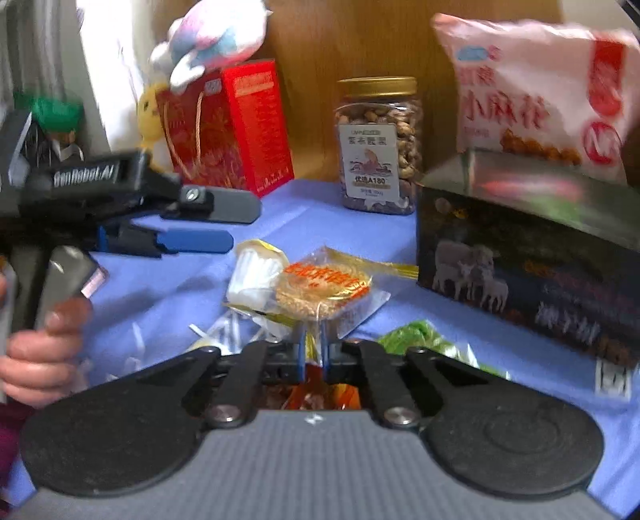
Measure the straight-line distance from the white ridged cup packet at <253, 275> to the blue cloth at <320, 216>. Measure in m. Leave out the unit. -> 0.150
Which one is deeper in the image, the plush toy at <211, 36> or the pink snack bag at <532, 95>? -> plush toy
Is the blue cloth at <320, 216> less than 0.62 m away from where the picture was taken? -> Yes.
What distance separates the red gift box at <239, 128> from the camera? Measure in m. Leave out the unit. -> 0.359
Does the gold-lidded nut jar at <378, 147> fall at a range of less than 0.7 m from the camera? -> Yes.
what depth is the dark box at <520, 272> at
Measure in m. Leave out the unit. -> 0.152
